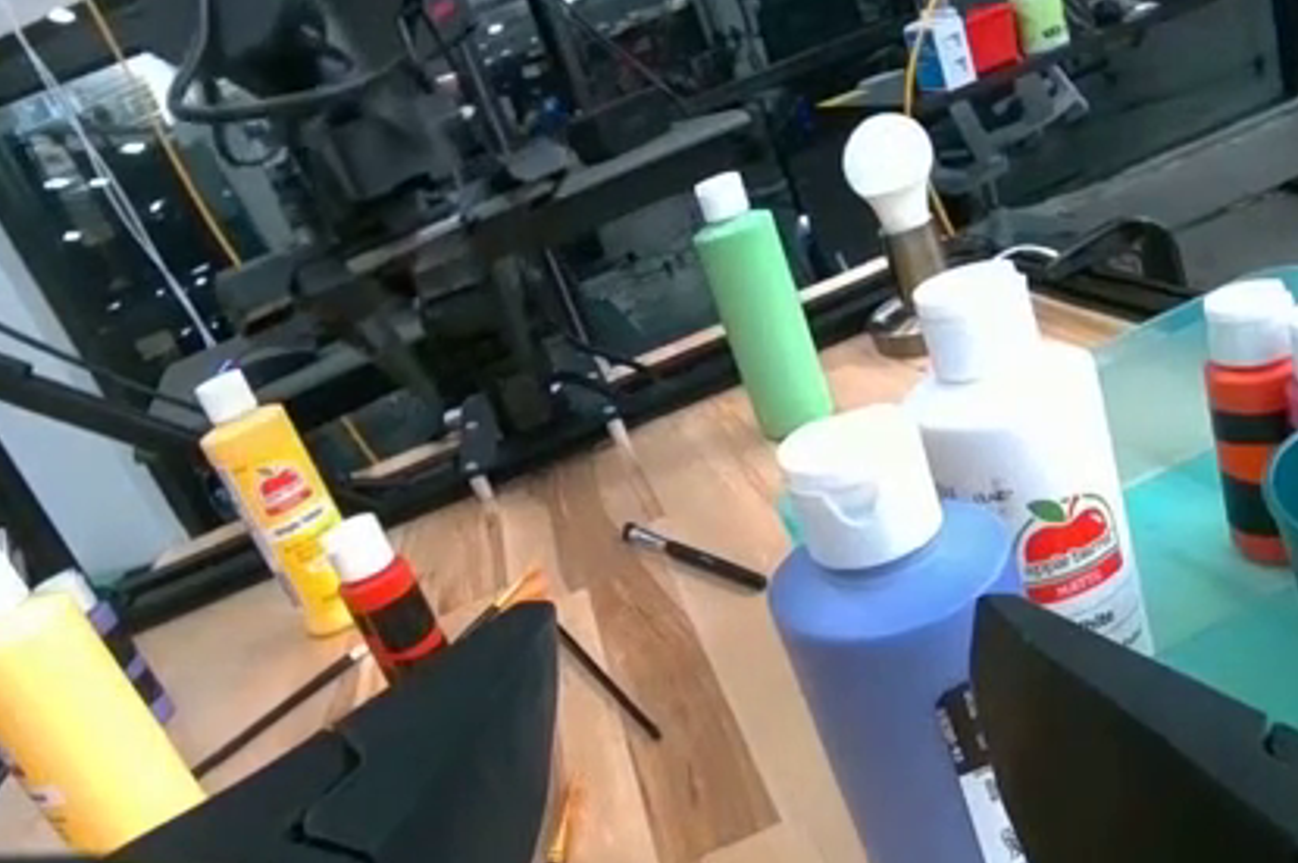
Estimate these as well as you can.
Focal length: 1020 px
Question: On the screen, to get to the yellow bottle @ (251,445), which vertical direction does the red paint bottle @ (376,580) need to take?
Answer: Up

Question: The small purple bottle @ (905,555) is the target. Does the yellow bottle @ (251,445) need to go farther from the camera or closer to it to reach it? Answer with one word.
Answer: Closer

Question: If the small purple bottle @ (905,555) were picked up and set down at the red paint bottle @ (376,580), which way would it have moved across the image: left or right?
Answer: Left

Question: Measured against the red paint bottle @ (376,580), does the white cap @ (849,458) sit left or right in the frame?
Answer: Right

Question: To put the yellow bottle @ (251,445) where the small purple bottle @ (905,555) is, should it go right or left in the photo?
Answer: Right

